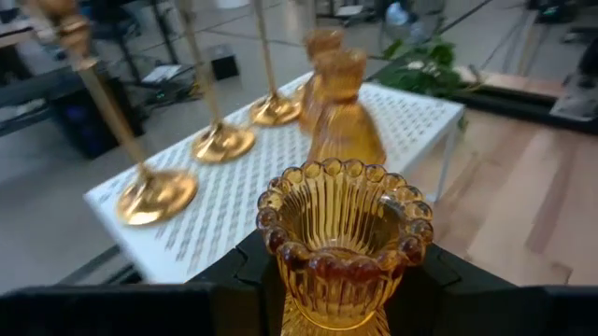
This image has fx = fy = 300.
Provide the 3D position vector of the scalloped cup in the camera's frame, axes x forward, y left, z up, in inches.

4.0, -0.6, -0.6

